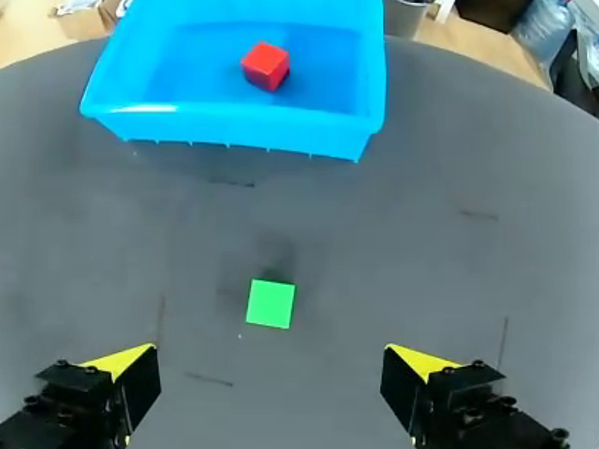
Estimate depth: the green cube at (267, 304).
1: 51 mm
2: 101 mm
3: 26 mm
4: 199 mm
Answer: 4
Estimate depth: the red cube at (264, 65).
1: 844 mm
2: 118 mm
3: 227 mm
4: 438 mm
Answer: 3
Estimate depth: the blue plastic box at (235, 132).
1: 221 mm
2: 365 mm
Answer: 1
